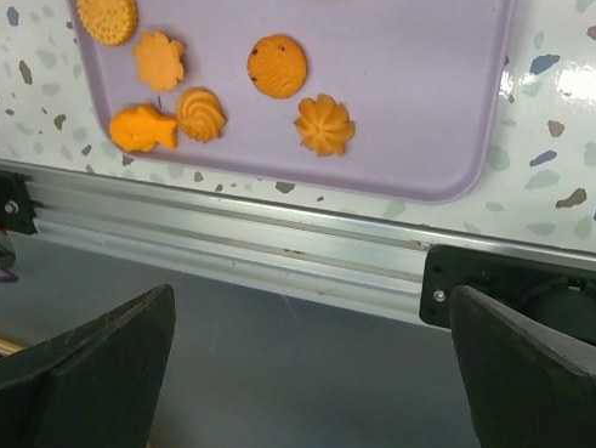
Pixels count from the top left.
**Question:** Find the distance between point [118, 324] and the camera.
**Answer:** 11 centimeters

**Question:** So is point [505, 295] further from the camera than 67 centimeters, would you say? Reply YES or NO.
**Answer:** NO

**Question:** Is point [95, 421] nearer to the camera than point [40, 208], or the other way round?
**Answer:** point [95, 421]

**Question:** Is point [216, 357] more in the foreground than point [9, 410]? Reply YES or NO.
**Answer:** NO

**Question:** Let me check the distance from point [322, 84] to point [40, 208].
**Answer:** 35 centimeters

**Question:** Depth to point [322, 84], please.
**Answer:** 32 centimeters

